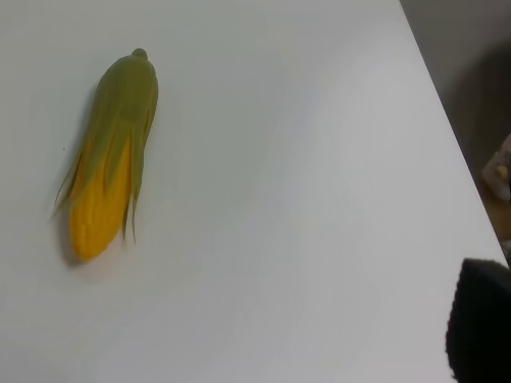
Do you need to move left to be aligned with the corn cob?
yes
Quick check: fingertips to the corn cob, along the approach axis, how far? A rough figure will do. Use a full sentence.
For the fingertips to be even with the corn cob, the arm must advance 29 centimetres.
